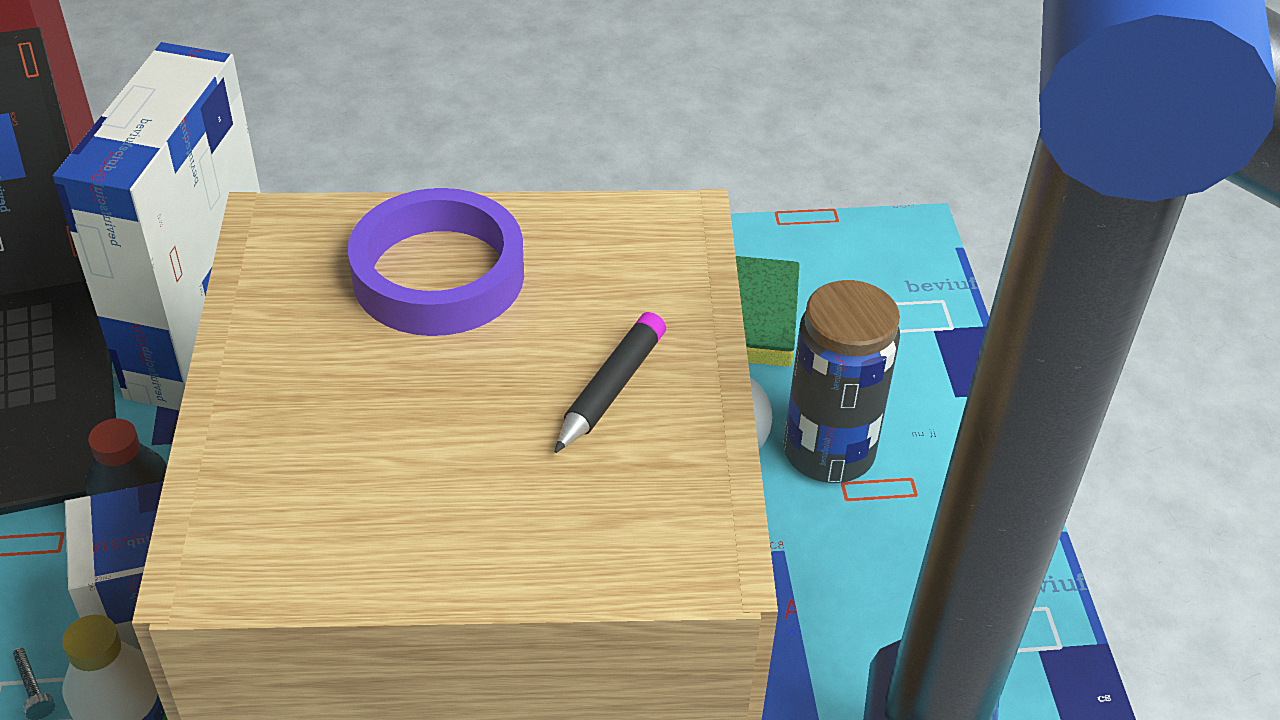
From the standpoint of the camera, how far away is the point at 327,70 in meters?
2.541

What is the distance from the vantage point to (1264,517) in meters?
1.938

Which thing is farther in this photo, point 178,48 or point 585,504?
point 178,48

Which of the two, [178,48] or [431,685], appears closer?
[431,685]

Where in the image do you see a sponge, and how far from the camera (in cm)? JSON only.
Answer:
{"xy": [768, 308], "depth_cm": 127.7}

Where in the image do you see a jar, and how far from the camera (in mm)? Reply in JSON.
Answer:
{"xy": [841, 380], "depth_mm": 1093}

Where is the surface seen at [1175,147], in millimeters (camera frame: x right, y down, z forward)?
(189, -75, 548)

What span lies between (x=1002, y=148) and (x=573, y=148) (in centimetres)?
67.5

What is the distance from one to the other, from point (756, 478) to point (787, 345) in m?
0.472

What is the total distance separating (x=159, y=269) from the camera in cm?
111.3

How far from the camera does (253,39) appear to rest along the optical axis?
8.519 ft

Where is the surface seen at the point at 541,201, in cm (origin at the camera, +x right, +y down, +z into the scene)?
(-5.9, -9.5, 93.1)

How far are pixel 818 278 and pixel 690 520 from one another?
0.607 metres

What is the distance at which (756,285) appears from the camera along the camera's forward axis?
1296 millimetres

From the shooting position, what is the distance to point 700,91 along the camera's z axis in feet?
8.285

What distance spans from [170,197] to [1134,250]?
0.734m

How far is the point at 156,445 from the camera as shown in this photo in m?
1.192

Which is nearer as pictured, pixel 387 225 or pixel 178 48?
pixel 387 225

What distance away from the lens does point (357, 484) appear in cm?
77.7
